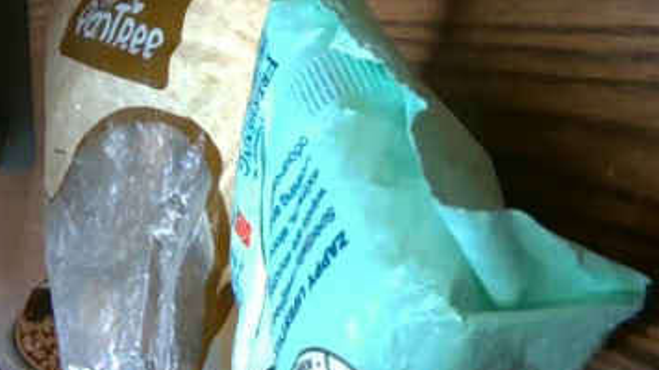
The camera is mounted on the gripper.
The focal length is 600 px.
In three-dimensional space, how far apart are the spot at pixel x=410, y=30 and the spot at pixel x=600, y=50?
About 44 millimetres
Please determine how far apart the spot at pixel x=541, y=63 and the spot at pixel x=635, y=202 are.
About 29 millimetres
whats closer to the camera the spot at pixel x=622, y=254 or the spot at pixel x=410, y=30
The spot at pixel x=622, y=254
Give the depth of the spot at pixel x=600, y=50 relative to the camera.
About 94 millimetres
Distance of the spot at pixel x=6, y=86 from the lens?
About 419 millimetres
Say the depth of the spot at pixel x=635, y=202.
About 91 millimetres
In the actual world, the spot at pixel x=515, y=189 is how far from the spot at pixel x=6, y=86?
About 407 millimetres
